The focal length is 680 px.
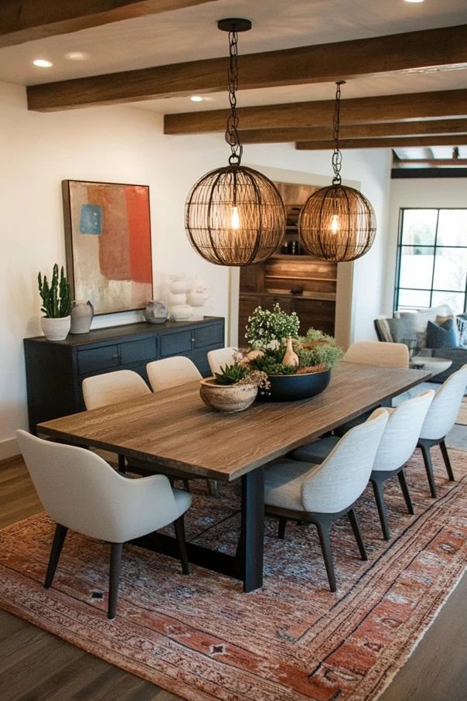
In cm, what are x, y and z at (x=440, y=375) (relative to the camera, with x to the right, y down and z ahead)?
(227, 28, 744)

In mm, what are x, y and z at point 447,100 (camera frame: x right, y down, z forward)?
(1547, -1804, 4928)

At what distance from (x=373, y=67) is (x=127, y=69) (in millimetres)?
1634

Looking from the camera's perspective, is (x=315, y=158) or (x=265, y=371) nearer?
(x=265, y=371)

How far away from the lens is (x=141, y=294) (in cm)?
608

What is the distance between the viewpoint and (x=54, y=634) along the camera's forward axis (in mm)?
2883

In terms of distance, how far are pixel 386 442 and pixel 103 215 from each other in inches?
126

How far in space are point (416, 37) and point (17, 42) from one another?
6.26 feet

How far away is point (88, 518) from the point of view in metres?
2.92

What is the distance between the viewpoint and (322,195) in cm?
447

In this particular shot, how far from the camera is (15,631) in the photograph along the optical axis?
291cm

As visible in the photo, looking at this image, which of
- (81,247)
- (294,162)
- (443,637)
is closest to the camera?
(443,637)

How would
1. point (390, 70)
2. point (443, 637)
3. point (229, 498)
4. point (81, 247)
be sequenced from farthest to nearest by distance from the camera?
point (81, 247) > point (229, 498) > point (390, 70) > point (443, 637)

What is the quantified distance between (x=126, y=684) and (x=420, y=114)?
4.32 meters

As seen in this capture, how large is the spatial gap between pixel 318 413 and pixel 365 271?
6.47 m

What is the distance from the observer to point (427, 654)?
9.09 ft

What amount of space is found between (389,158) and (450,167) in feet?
3.10

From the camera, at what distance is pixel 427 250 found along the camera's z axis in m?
10.9

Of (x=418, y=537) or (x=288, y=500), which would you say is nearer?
(x=288, y=500)

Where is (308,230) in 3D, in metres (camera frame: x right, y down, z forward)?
(0.50, -0.80, 4.50)

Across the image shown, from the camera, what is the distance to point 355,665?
8.77 feet

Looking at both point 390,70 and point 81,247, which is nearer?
point 390,70

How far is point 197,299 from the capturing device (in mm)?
6487
